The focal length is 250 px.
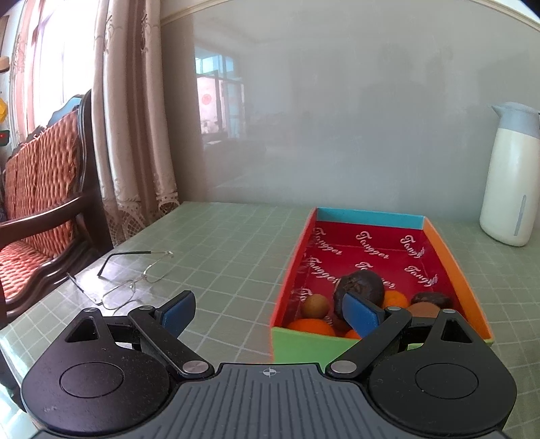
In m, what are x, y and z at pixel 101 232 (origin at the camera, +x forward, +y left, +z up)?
(0.622, 0.494, 0.005)

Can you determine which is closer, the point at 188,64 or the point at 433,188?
the point at 433,188

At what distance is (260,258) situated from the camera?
1.160 feet

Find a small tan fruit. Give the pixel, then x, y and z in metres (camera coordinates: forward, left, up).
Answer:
(316, 306), at (0.220, -0.041, -0.065)

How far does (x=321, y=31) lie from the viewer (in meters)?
0.40

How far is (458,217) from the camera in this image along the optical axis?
0.45m

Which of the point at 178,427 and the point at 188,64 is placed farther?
the point at 188,64

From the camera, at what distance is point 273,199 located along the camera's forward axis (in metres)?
0.59

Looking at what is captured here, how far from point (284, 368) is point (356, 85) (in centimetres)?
53.0

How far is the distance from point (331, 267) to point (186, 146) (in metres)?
0.51

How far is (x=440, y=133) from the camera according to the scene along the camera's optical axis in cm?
40.6

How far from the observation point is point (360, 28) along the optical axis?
37.0cm

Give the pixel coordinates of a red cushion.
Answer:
[41,189]

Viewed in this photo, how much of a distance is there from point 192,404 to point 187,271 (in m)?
0.30

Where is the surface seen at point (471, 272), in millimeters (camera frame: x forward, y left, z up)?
(276, -288, -56)

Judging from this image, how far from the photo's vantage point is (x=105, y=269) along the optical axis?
1.078 ft

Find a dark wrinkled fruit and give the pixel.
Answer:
(359, 287)

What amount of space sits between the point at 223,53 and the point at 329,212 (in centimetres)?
46.1

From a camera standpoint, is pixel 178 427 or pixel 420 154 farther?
pixel 420 154

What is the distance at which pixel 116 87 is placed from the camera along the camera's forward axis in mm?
446
